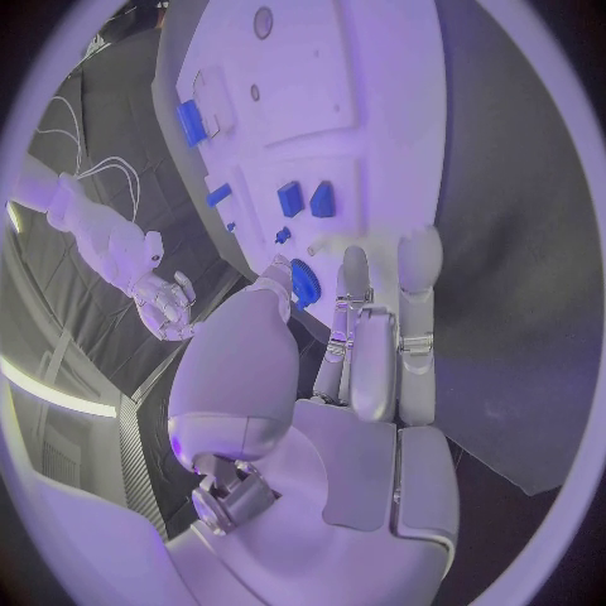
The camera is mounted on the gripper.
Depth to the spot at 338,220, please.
13.2 cm
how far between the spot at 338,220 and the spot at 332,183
2.5 cm
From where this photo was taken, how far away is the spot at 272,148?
13.8 cm
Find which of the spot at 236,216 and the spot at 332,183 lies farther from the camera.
the spot at 236,216
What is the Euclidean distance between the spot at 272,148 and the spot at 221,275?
134.4 cm
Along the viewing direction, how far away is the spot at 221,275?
130.4 cm
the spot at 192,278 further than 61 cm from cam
yes
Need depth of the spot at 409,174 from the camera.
7.9 cm
